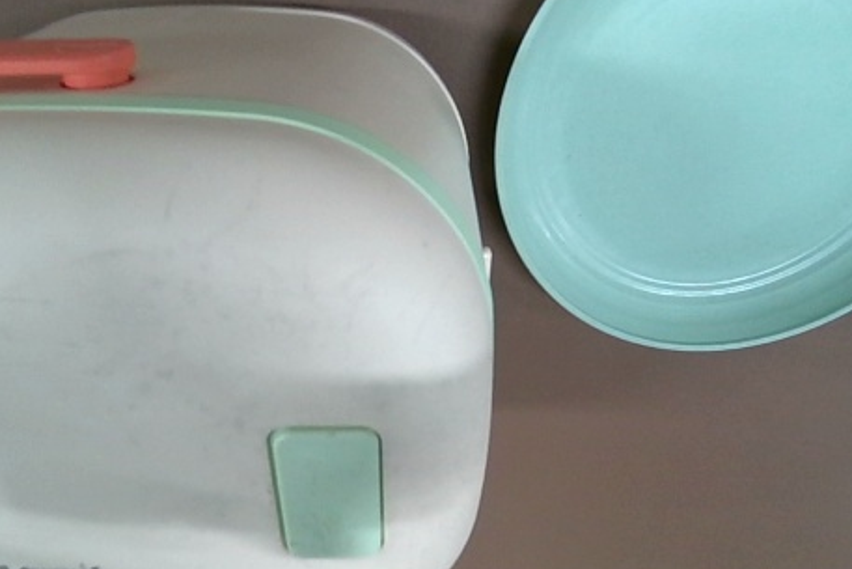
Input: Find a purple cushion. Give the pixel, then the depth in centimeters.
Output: I don't see the purple cushion anywhere in the frame.
Input: At which pixel can you see a pale green button, and how far away, in centimeters?
Output: column 327, row 489, 17.1 centimeters
